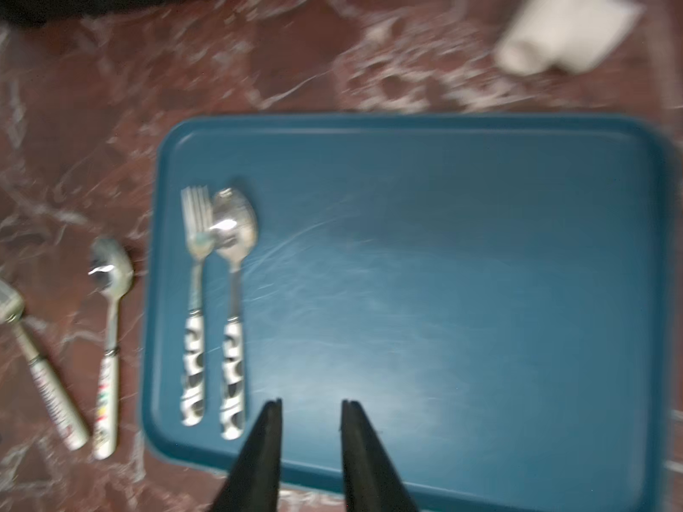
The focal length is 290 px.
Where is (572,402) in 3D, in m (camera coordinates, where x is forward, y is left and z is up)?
(0.222, -0.162, -0.096)

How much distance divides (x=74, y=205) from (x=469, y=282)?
35.6cm

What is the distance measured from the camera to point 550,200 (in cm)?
22.8

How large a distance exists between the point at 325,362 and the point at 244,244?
0.109 m

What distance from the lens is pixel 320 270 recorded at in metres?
0.230

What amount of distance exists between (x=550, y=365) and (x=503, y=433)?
5.7 cm

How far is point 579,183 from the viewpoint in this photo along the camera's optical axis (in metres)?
0.228

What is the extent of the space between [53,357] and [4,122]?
0.226 meters

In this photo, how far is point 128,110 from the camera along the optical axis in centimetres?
25.0

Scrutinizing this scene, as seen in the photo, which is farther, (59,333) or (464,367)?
(59,333)

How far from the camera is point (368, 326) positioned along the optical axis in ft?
0.745

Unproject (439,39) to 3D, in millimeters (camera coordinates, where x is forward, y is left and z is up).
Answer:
(240, -78, 163)

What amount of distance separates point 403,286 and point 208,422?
7.56 inches

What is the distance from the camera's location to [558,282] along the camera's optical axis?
8.85 inches

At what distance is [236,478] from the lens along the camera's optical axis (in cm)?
6.2

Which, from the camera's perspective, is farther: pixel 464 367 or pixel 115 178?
pixel 115 178

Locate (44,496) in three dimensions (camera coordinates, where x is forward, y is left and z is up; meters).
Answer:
(0.242, 0.276, -0.208)

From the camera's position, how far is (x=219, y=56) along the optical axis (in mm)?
247

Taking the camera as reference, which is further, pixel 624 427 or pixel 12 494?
pixel 12 494

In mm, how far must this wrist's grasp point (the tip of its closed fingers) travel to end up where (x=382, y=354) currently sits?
138

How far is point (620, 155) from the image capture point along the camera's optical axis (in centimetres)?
22.8

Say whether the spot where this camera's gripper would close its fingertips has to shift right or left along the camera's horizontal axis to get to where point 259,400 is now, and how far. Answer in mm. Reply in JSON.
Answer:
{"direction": "left", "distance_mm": 59}

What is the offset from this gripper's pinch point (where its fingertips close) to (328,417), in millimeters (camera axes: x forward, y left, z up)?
(132, 2, -69)

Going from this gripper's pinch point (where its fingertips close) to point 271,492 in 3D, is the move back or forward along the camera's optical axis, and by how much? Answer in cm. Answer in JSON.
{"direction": "back", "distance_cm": 2.9}

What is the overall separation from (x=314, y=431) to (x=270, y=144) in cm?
22.1
